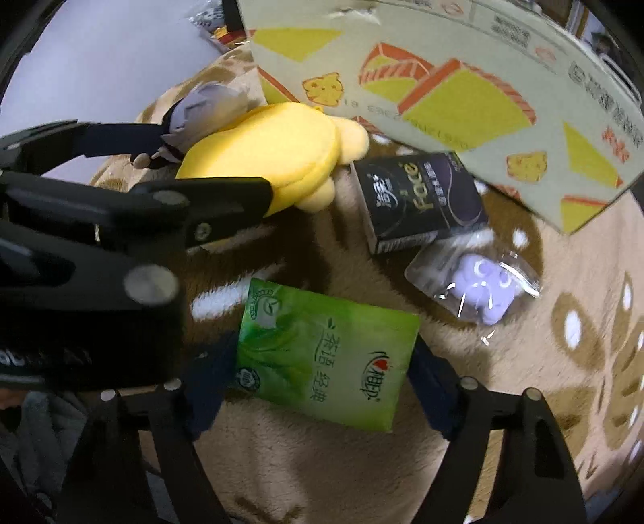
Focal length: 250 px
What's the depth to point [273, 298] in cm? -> 10.1 cm
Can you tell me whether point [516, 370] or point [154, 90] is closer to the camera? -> Point [516, 370]
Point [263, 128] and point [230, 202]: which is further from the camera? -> Point [263, 128]
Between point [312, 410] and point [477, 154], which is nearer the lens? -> Point [312, 410]
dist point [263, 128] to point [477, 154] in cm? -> 11.6 cm
